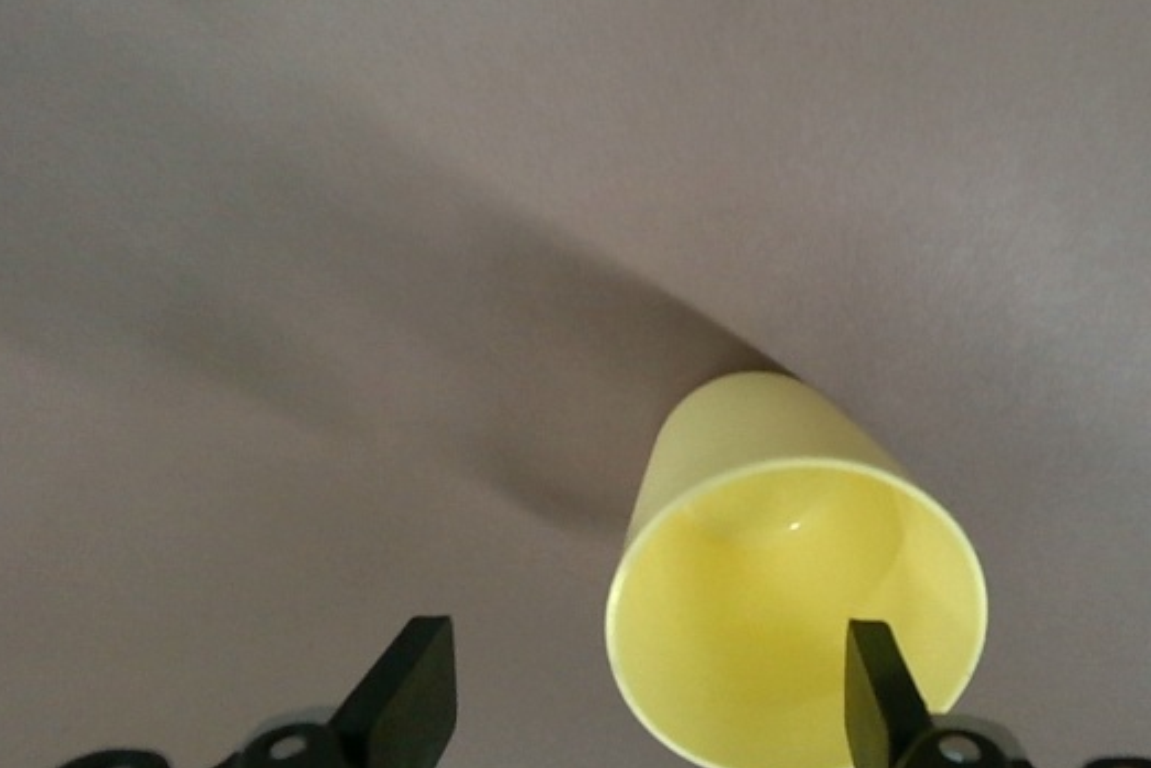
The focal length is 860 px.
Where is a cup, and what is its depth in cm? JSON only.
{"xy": [779, 528], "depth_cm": 25.4}
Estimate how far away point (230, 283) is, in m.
0.225
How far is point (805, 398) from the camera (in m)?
0.222
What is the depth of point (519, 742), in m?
0.275
